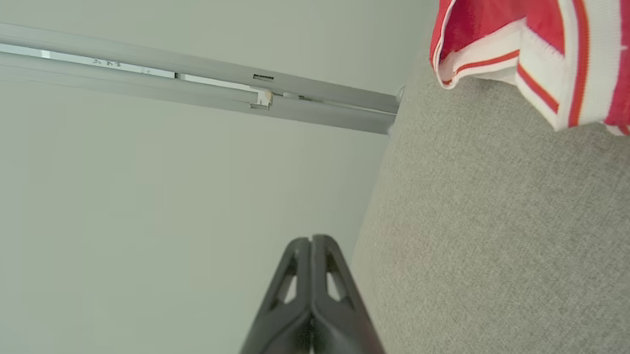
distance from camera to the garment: 148 mm
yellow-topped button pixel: not found
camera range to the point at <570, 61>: 151 mm
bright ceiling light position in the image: can't see any bright ceiling light
